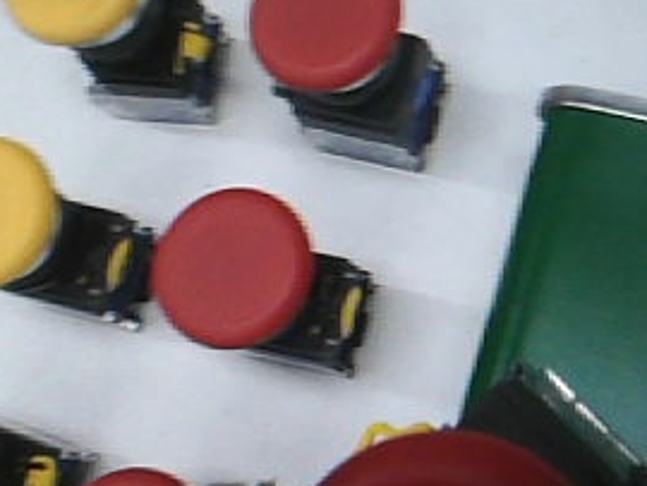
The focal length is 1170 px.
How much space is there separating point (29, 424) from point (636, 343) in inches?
7.59

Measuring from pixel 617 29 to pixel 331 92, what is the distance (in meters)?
0.106

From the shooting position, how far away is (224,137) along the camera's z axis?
36.8 centimetres

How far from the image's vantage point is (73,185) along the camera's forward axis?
0.377m

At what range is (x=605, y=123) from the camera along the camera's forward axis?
26.6cm

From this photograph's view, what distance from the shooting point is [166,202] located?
1.206 feet

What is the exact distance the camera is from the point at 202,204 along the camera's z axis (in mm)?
282

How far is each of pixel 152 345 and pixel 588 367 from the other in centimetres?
15.0

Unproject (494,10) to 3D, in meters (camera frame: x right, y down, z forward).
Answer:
(0.052, -0.070, 0.357)

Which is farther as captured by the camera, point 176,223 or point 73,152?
point 73,152

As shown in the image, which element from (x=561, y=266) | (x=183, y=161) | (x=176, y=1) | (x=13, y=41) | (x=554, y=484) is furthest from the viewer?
(x=13, y=41)

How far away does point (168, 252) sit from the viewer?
0.923ft

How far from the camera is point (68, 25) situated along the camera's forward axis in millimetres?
305

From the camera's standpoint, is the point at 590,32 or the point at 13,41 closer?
the point at 590,32

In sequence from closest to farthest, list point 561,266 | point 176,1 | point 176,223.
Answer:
1. point 561,266
2. point 176,223
3. point 176,1

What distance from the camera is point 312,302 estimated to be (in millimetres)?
302

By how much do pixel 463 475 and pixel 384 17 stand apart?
0.603 feet

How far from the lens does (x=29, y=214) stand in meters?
0.293

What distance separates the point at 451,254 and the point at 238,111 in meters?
0.082

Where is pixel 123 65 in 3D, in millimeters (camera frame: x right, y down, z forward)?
(-55, -49, 341)

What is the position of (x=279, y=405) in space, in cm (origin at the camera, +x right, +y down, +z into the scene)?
(-1.3, 4.7, 34.3)

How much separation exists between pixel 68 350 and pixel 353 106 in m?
0.119

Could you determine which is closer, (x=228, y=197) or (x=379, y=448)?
(x=379, y=448)
